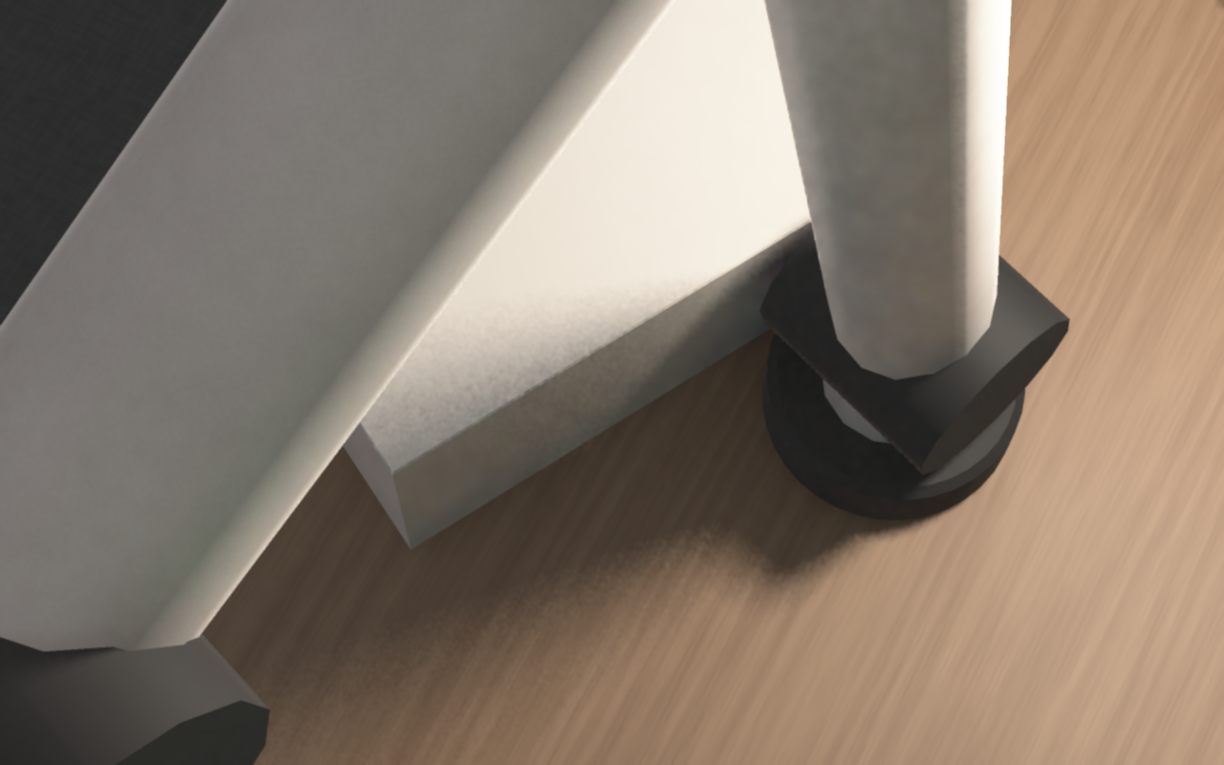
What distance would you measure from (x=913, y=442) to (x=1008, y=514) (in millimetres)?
113

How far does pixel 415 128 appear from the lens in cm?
39.5

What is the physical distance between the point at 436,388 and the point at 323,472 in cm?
11.1

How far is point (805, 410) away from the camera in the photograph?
38.62 inches

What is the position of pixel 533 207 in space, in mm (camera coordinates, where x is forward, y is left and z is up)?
(947, 32, 71)

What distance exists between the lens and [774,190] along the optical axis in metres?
0.95

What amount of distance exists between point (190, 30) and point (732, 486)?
1004 mm

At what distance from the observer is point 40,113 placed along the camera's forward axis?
1843mm

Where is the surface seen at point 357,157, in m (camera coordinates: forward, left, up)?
(0.396, 0.043, 0.038)

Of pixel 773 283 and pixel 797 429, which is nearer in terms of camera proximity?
pixel 773 283

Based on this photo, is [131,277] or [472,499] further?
[472,499]

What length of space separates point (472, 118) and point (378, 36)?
0.02 m

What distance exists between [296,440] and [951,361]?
0.50 meters

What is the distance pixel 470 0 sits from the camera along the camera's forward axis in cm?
38.9

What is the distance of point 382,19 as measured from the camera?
0.39 meters

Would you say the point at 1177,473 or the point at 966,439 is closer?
the point at 966,439

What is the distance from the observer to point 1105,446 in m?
1.01

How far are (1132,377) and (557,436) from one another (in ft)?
0.84

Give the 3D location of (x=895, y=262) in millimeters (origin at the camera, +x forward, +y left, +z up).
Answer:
(745, -90, 38)

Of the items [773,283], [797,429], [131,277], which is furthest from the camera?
[797,429]

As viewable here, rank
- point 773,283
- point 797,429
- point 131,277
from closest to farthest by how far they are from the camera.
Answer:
point 131,277 < point 773,283 < point 797,429

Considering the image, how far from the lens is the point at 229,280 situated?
0.40 m

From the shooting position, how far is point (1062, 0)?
3.594ft
